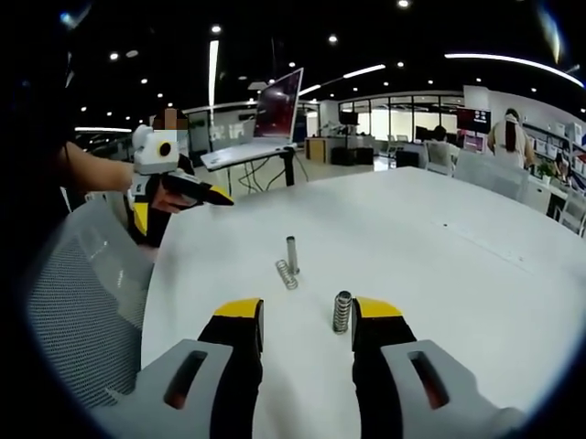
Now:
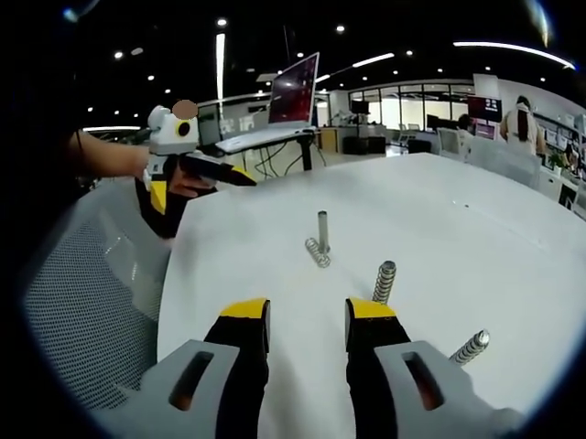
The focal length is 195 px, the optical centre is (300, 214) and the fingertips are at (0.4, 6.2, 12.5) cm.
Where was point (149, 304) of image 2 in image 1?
[134, 314]
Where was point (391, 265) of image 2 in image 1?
[347, 295]
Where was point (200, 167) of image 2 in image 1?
[181, 186]
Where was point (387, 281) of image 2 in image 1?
[344, 309]
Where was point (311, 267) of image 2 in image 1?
[281, 288]
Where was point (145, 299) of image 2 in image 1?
[130, 310]
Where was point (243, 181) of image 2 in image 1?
[220, 201]
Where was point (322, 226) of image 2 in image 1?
[291, 250]
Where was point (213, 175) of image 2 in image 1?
[193, 194]
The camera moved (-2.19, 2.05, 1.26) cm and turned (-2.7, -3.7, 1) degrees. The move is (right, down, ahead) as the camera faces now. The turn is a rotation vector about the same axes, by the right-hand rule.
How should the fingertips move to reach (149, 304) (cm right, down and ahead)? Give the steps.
Match in image 1: (134, 314)
Lens distortion: too large to triangulate
Depth by eye ≈ 18.0 cm
Right of the camera ≈ -20.2 cm
Down from the camera ≈ 11.9 cm
From the fingertips = (right, down, depth) − fingertips = (-20.2, 11.9, 18.0) − (0.4, 6.2, 12.5) = (-20.6, 5.7, 5.5) cm
Between the fingers? no
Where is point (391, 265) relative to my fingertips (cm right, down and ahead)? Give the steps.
Match in image 1: (347, 295)
Lens distortion: too large to triangulate
Depth by eye ≈ 14.8 cm
Right of the camera ≈ 7.7 cm
Down from the camera ≈ 4.3 cm
From the fingertips = (right, down, depth) − fingertips = (7.7, 4.3, 14.8) − (0.4, 6.2, 12.5) = (7.3, -1.9, 2.3) cm
Between the fingers? no
